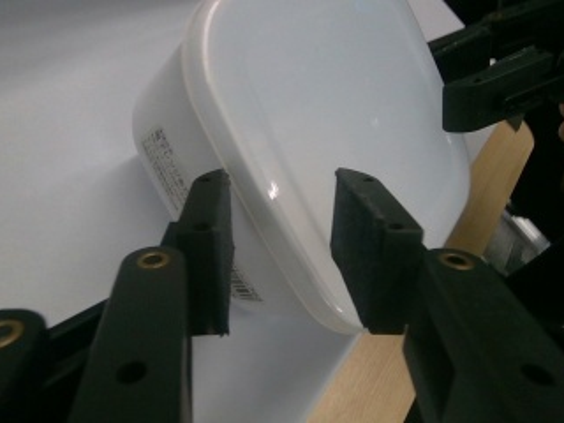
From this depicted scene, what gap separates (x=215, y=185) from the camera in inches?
3.83

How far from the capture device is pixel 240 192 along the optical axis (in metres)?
0.11

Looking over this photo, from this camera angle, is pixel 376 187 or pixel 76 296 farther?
pixel 76 296

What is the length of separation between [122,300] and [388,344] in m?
0.19

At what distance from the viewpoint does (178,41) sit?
8.25 inches

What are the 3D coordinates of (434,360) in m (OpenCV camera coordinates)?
(0.027, 0.026, 0.069)

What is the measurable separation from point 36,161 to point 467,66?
21.2 cm

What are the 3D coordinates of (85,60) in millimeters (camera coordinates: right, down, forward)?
(-93, -71, 174)

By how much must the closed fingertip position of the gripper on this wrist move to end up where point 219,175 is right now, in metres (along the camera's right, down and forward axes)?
(-0.020, -0.012, -0.009)

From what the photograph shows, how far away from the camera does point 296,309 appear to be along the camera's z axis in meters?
0.13

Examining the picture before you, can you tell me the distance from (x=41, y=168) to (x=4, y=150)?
0.01 metres

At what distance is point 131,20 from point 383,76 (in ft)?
0.44

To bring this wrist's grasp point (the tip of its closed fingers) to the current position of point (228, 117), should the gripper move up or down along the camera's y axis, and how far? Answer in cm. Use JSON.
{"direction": "up", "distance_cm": 2.8}

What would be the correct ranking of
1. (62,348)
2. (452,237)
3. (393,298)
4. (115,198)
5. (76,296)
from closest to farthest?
1. (62,348)
2. (393,298)
3. (76,296)
4. (115,198)
5. (452,237)

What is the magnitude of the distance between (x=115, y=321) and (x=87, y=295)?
0.09 m

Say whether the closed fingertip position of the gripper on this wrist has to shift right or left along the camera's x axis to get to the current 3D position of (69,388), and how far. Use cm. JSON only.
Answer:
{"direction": "left", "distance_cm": 3.5}

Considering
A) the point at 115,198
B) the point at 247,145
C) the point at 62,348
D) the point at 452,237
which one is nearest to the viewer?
the point at 62,348

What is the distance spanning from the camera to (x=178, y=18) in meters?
0.22

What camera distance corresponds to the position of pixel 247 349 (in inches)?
6.21

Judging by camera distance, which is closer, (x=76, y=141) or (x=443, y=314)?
(x=443, y=314)

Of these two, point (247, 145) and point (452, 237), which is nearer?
point (247, 145)

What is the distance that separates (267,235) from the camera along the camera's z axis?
11.3 cm

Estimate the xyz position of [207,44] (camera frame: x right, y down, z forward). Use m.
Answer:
(-0.021, -0.047, 0.106)

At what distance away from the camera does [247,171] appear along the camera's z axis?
106 mm

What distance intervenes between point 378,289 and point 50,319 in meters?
0.11

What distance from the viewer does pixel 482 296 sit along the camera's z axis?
0.213ft

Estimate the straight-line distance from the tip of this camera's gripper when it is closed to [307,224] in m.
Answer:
0.008
